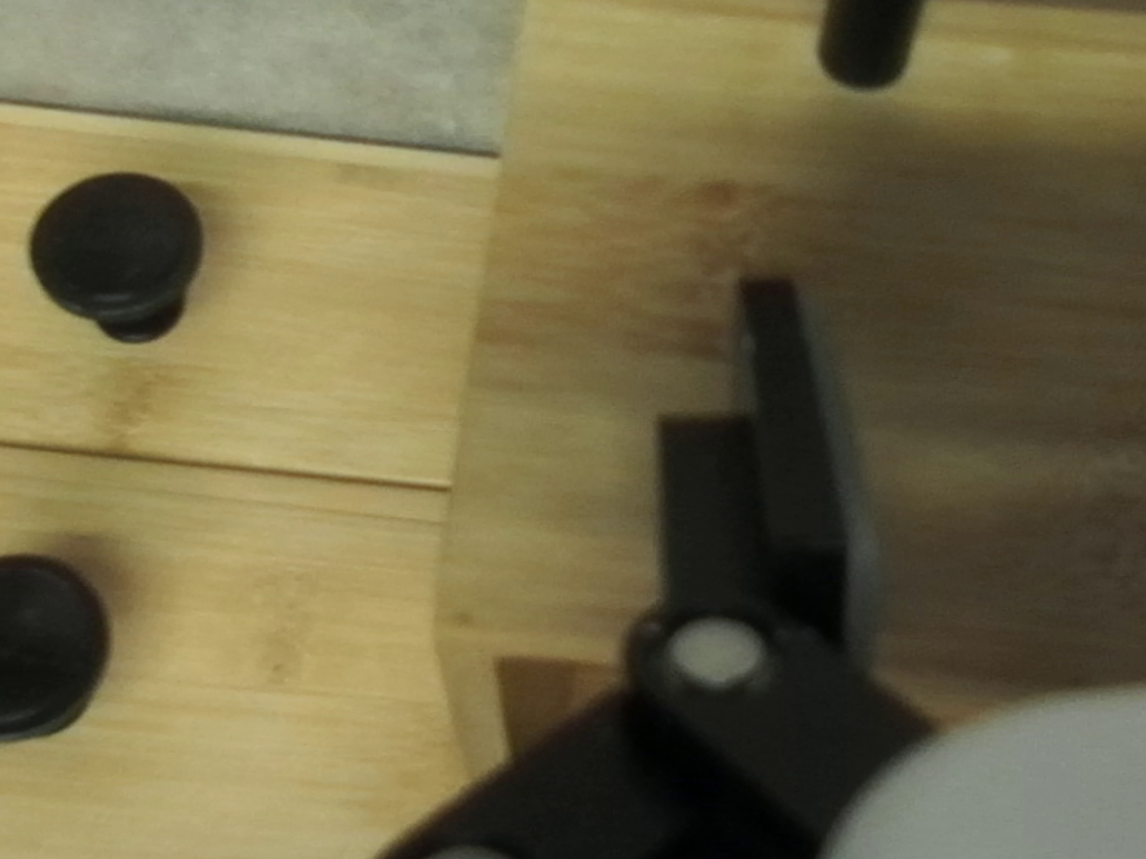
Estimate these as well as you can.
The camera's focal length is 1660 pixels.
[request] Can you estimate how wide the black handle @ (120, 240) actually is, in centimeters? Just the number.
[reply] 3.1
